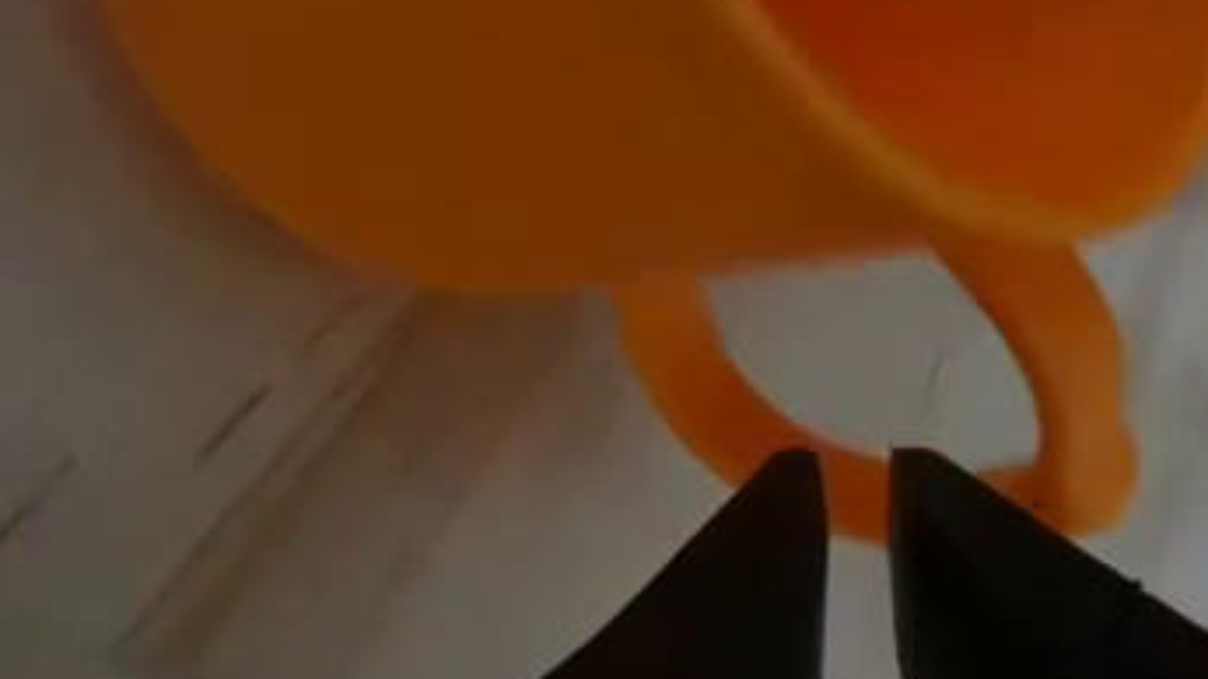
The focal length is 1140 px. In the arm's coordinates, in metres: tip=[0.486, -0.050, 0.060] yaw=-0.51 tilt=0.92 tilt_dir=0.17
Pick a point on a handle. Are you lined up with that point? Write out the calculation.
Handle: pixel (726, 404)
Spot straight below the gripper: (509, 508)
Error right in the image ≈ 0.018 m
Error up in the image ≈ 0.013 m
Image right, in the arm's axes = (cos(yaw), sin(yaw)) = (cos(-0.51), sin(-0.51)) = (0.873, -0.488)
Image up, in the arm's axes = (-sin(yaw), cos(yaw)) = (0.488, 0.873)
Move = error right · image right + error up · image up = 0.018 · (0.873, -0.488) + 0.013 · (0.488, 0.873) = (0.022, 0.003) m
New position = tip + move = (0.486, -0.050) + (0.022, 0.003) = (0.508, -0.047) m
Length of the move = √(0.022² + 0.003²) = 0.022 m
Lined up (within 0.02 m)? 0.022 ≥ 0.02, so no
